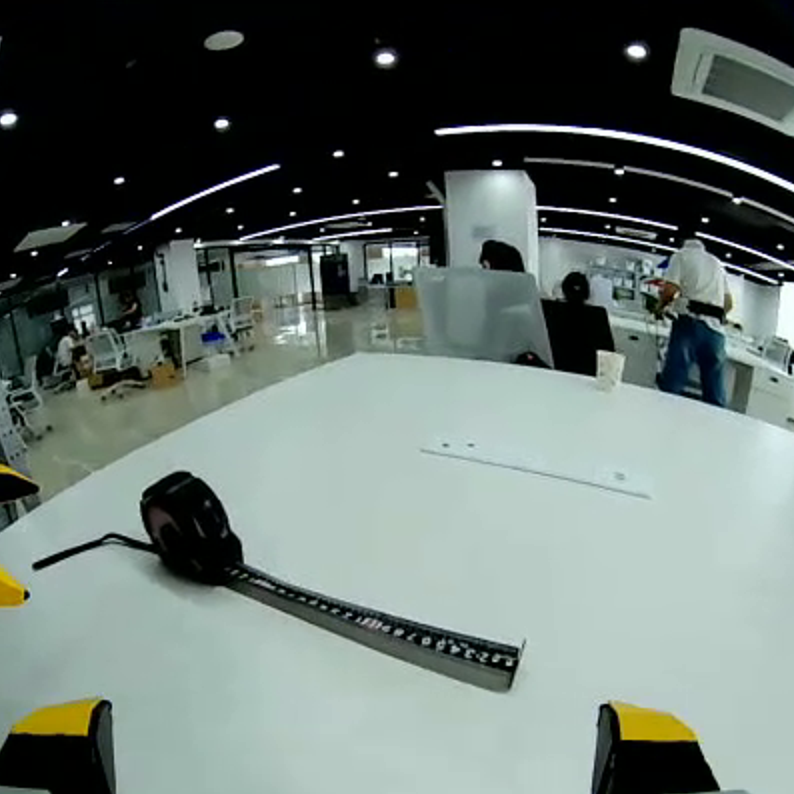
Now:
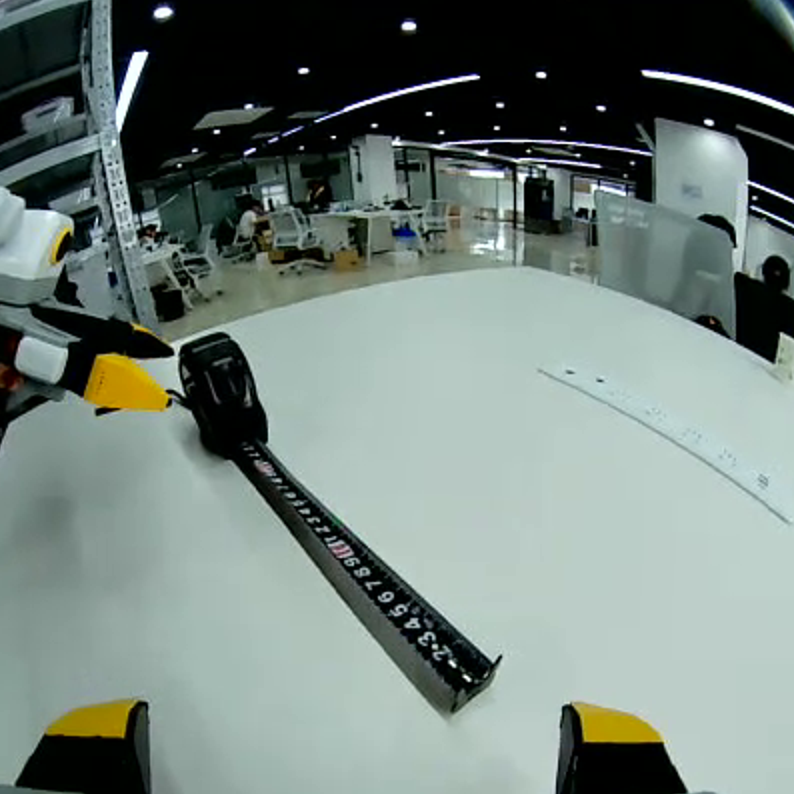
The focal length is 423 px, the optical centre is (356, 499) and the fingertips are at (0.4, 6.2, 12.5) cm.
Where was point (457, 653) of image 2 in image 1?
[493, 653]
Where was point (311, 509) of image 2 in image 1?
[325, 604]
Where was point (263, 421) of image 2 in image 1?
[237, 545]
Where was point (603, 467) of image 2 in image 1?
[505, 509]
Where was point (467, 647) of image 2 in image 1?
[498, 647]
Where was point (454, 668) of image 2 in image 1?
[497, 662]
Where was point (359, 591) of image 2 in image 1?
[405, 645]
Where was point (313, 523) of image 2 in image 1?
[335, 613]
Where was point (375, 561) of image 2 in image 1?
[402, 622]
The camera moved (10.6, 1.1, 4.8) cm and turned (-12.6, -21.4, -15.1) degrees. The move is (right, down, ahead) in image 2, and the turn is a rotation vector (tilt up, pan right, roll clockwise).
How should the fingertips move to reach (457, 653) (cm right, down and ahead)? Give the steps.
Same point in image 1: (493, 653)
Lens distortion: significant, but it mostly cancels in the depth
With the camera's turn undone = (493, 653) rotated by (12.6, 21.4, 15.1) degrees = (639, 629)
Parallax in x = 639 − 457 = 182 px
Pixels from centre = 639 − 356 = 283 px
Depth = (focal length × move right − pixels from centre × move ahead) ÷ parallax = (423 × 10.6 − 283 × 4.8) ÷ 182 = (4483.8 − 1358.4) ÷ 182 = 3125.4 ÷ 182 = 17.2 cm
Right of the camera ≈ 4.3 cm
Down from the camera ≈ 6.7 cm
From the fingertips = (right, down, depth) − fingertips = (4.3, 6.7, 17.2) − (0.4, 6.2, 12.5) = (3.9, 0.5, 4.7) cm
Between the fingers? no
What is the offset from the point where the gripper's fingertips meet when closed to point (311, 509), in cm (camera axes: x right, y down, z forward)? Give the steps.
Same point in image 1: (325, 604)
Lens distortion: small
With the camera's turn undone = (325, 604) rotated by (12.6, 21.4, 15.1) degrees = (470, 520)
Parallax in x = 470 − 311 = 159 px
Pixels from centre = 470 − 356 = 114 px
Depth = (focal length × move right − pixels from centre × move ahead) ÷ parallax = (423 × 10.6 − 114 × 4.8) ÷ 159 = (4483.8 − 547.2) ÷ 159 = 3936.6 ÷ 159 = 24.8 cm
Right of the camera = (x − centre x) × depth ÷ focal length = (311 − 356) × 24.8 ÷ 423 = -2.6 cm
Down from the camera = (y − centre y) × depth ÷ focal length = (509 − 499) × 24.8 ÷ 423 = 0.6 cm
From the fingertips = (right, down, depth) − fingertips = (-2.6, 0.6, 24.8) − (0.4, 6.2, 12.5) = (-3.0, -5.6, 12.3) cm
Between the fingers? no
